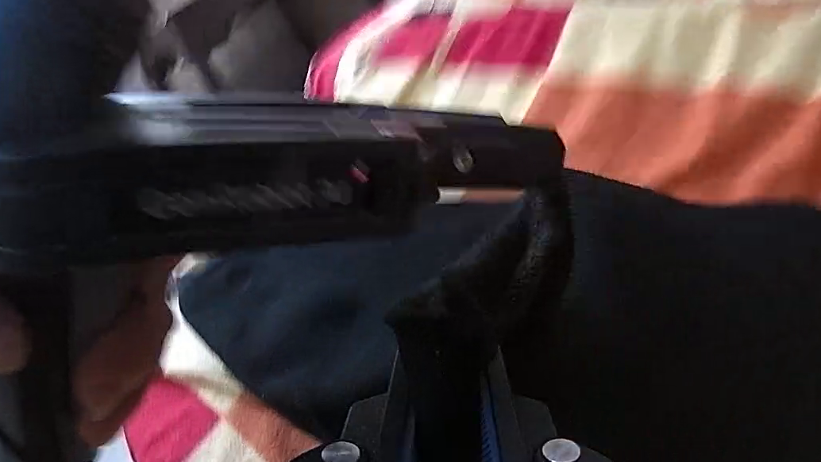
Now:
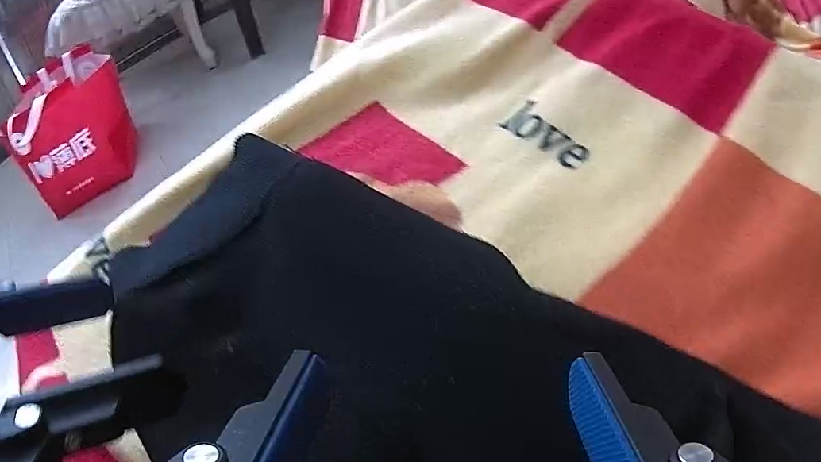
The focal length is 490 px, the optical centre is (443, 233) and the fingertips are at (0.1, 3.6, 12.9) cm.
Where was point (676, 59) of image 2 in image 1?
[513, 40]
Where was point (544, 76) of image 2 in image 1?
[438, 87]
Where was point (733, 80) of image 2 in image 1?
[548, 38]
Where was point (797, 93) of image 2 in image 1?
[590, 24]
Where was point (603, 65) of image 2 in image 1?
[471, 64]
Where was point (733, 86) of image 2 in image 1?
[548, 41]
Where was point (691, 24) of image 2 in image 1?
[519, 15]
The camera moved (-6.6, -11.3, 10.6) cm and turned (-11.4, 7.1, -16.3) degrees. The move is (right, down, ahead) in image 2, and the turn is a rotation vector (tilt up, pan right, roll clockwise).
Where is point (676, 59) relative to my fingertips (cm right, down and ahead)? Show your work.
Same point in image 1: (513, 40)
Lens distortion: too large to triangulate
Depth by eye ≈ 23.8 cm
Right of the camera ≈ 13.0 cm
Down from the camera ≈ -9.7 cm
Offset = (right, down, depth) - fingertips = (13.0, -9.7, 23.8) - (0.1, 3.6, 12.9) = (12.9, -13.3, 10.9) cm
Would the fingertips close on that exact spot? no
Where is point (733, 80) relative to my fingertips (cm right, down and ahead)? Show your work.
Same point in image 1: (548, 38)
Lens distortion: too large to triangulate
Depth by eye ≈ 21.9 cm
Right of the camera ≈ 15.5 cm
Down from the camera ≈ -8.1 cm
Offset = (right, down, depth) - fingertips = (15.5, -8.1, 21.9) - (0.1, 3.6, 12.9) = (15.4, -11.7, 9.0) cm
Would the fingertips close on that exact spot? no
